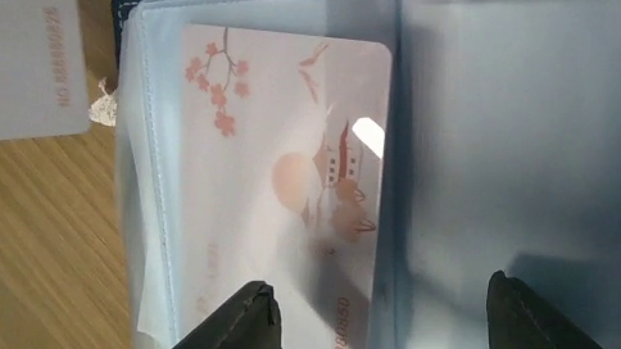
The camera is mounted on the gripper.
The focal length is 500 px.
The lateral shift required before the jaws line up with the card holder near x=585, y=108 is 3.3 cm to the right.
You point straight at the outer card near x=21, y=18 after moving 8.0 cm to the left and 4.7 cm up.
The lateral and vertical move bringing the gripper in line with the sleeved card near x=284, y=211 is 2.1 cm to the left and 1.2 cm up.
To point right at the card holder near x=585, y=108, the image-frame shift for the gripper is up.
